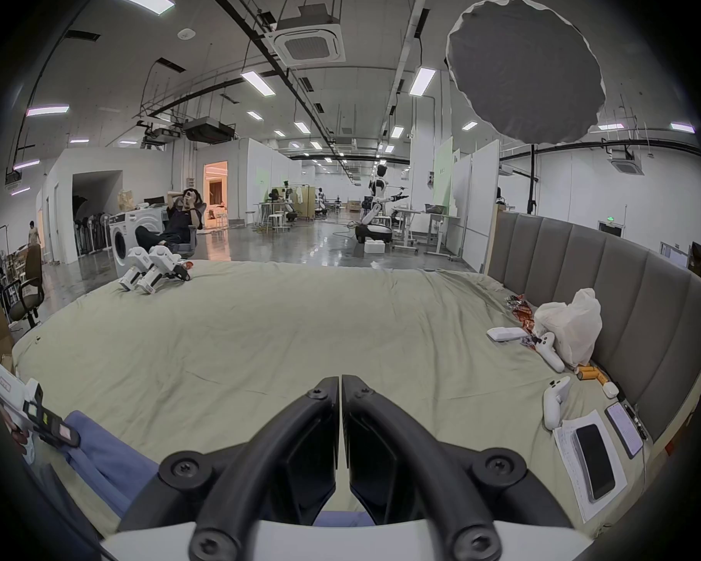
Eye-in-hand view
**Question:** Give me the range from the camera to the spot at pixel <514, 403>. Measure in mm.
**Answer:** 293 mm

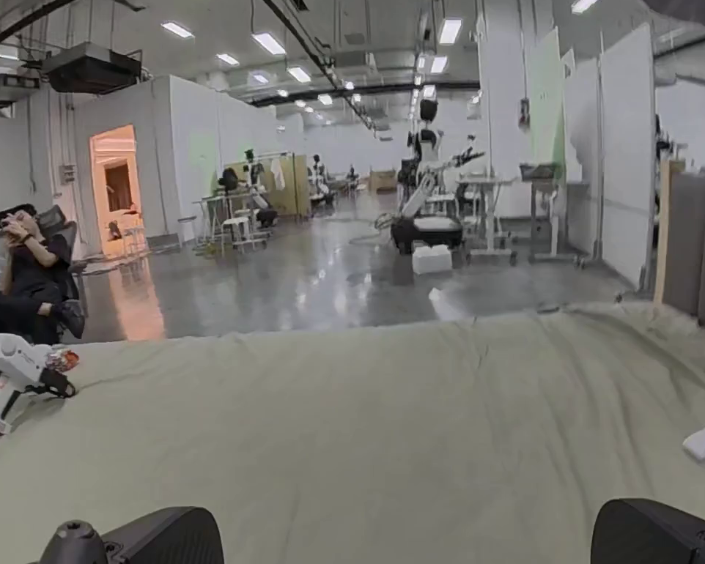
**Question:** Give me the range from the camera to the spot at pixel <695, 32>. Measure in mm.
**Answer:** 4758 mm

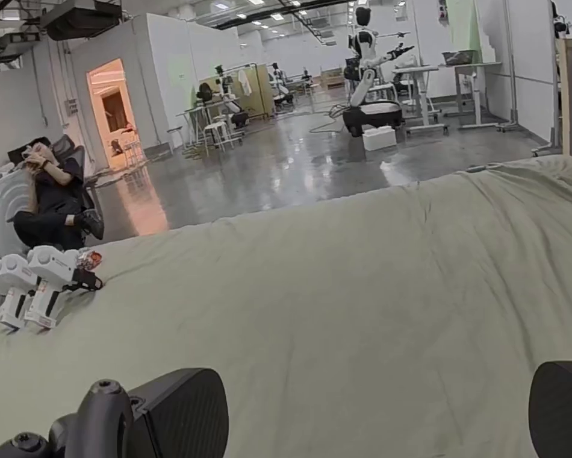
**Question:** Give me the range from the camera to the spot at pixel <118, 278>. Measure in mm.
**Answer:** 891 mm

